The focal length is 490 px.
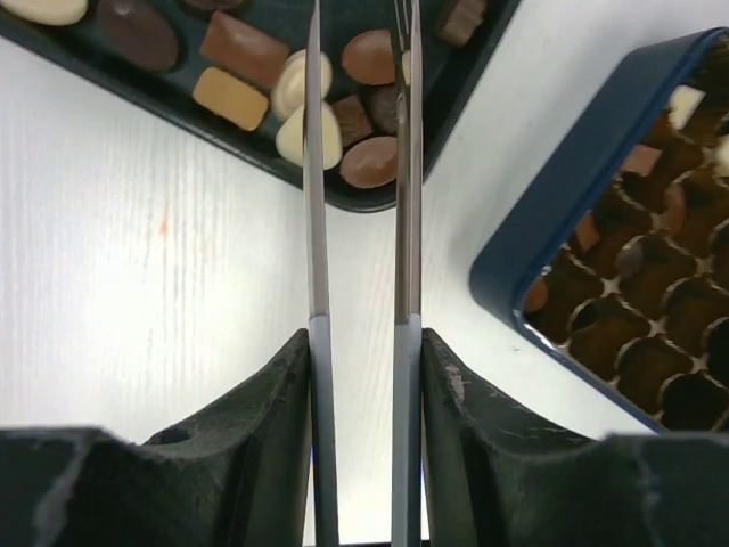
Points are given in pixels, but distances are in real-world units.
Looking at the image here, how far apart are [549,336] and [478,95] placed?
5.46 inches

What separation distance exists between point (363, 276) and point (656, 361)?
0.623 ft

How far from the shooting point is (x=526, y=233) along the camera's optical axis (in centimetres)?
26.2

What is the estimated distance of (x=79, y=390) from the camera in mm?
268

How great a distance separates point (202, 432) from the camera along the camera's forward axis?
7.3cm

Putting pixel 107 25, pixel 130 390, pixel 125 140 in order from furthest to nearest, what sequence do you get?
1. pixel 130 390
2. pixel 125 140
3. pixel 107 25

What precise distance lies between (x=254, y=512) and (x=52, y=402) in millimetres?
257

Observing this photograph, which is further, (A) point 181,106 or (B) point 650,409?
(B) point 650,409

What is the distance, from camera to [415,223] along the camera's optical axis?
0.449 feet

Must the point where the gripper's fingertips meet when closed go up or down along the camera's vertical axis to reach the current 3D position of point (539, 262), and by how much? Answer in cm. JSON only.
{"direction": "up", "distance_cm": 2.4}

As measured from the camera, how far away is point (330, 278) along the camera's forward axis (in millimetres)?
279

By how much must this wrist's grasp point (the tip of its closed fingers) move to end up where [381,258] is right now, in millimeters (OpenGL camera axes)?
(9, 28, -133)

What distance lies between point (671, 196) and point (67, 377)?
1.160ft

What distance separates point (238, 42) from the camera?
0.225 meters

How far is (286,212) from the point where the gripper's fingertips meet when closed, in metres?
0.135

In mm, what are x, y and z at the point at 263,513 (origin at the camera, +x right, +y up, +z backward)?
(-14, -34, -70)

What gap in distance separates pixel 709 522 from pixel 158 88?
0.819 feet

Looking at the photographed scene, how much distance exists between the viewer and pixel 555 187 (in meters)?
0.262

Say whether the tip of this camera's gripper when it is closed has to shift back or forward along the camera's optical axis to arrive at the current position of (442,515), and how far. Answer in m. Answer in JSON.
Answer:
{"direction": "back", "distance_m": 0.059}

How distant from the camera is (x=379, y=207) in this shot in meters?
0.251

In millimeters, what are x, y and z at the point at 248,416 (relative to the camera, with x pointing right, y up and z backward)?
(-19, -24, -82)

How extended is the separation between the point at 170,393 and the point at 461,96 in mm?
225

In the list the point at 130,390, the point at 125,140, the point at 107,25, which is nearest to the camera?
the point at 107,25

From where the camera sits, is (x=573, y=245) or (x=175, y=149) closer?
(x=175, y=149)

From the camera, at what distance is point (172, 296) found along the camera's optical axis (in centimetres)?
26.5

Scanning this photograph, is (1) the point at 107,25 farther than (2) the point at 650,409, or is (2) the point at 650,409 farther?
(2) the point at 650,409

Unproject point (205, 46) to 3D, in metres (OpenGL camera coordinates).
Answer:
(-0.072, 0.103, -0.224)
